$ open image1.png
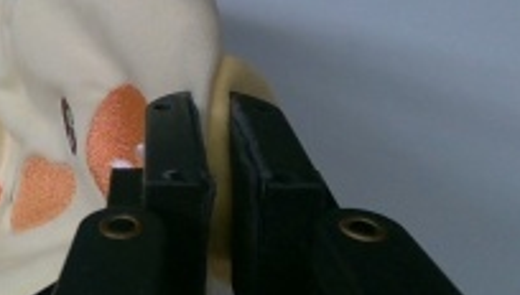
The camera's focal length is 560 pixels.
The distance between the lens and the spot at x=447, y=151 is 25 centimeters.
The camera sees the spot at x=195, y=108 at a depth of 9 centimeters.
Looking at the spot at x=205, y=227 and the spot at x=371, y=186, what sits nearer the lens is the spot at x=205, y=227.
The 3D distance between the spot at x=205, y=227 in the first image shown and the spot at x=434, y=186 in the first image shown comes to 18 centimeters.
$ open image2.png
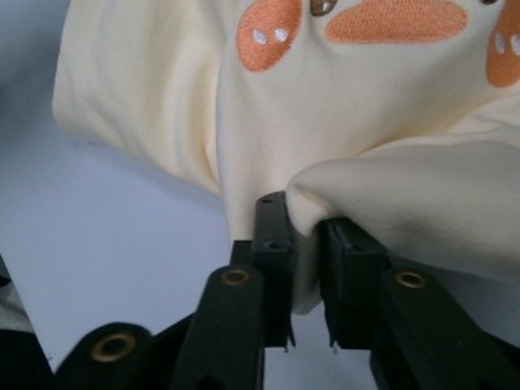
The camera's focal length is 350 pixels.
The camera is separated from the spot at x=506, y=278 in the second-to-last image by 22 centimeters.
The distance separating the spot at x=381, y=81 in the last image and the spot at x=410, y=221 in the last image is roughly 4 centimeters.
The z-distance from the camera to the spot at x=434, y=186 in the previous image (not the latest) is 24 centimeters.
